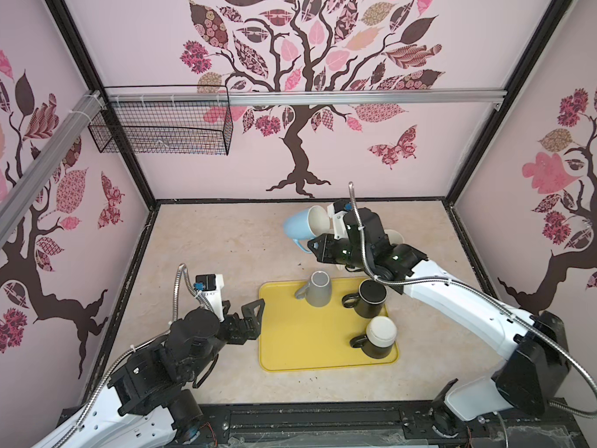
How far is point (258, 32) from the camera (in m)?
0.82
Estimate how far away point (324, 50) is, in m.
0.86
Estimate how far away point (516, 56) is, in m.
0.89
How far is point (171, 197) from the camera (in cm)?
127.3
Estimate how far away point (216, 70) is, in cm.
90.1
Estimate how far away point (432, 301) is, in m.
0.53
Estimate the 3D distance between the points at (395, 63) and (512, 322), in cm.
74.8
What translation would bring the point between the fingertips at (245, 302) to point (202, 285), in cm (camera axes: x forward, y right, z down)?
-11.1, -6.4, -5.7
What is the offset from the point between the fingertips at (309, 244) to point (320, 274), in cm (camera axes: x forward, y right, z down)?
10.8, 3.7, 9.2
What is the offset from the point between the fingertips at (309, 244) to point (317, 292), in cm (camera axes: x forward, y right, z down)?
13.1, 3.2, 14.6
